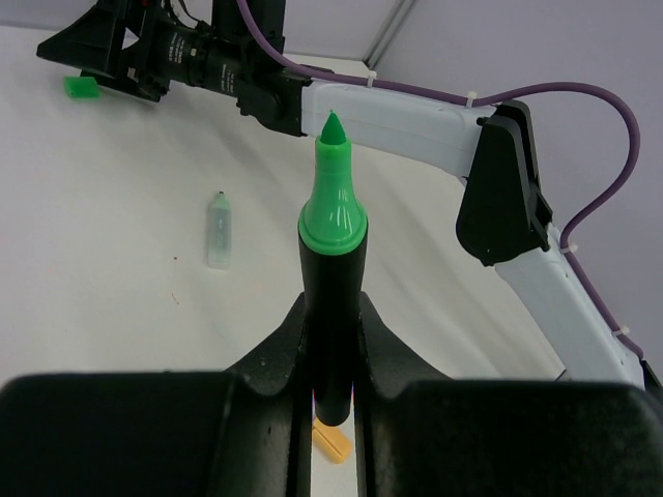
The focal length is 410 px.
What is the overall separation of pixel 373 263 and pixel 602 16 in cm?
52.4

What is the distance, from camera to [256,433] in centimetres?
4.7

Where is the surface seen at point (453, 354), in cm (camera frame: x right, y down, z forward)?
(14.6, 13.2, 51.2)

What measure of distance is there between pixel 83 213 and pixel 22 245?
2.32 inches

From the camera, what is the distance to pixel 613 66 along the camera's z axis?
24.32 inches

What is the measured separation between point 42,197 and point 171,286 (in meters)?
0.145

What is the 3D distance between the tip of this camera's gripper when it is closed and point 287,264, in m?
0.324

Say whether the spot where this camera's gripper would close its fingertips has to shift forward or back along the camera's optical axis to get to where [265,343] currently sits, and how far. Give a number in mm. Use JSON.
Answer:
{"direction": "back", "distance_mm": 49}

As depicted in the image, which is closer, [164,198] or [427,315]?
[164,198]

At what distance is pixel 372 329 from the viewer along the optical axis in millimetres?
111

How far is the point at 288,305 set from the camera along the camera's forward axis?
1.438ft

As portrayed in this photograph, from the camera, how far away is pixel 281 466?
6.1 centimetres

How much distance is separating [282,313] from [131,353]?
0.148m

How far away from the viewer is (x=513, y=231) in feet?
1.137

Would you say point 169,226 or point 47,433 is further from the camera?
point 169,226

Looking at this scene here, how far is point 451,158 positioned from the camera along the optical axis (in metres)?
0.358

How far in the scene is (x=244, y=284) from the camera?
0.427 m

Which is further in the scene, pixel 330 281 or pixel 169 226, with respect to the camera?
pixel 169 226

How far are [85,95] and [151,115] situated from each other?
7.2cm

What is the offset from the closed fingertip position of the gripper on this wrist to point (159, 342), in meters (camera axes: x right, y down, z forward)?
(-0.155, 0.062, 0.205)

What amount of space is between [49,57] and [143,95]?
9.2 cm

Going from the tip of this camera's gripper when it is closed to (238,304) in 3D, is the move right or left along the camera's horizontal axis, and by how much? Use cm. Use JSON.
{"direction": "left", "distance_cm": 9.8}

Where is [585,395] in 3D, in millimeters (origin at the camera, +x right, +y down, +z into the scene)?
(21, 12, 33)

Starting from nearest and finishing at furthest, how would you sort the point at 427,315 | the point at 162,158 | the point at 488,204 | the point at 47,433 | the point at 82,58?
the point at 47,433, the point at 488,204, the point at 82,58, the point at 162,158, the point at 427,315

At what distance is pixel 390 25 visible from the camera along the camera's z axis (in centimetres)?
86.0

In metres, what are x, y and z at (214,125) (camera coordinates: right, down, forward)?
(-0.164, -0.167, 0.542)

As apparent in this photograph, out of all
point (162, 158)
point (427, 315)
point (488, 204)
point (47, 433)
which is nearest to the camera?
point (47, 433)
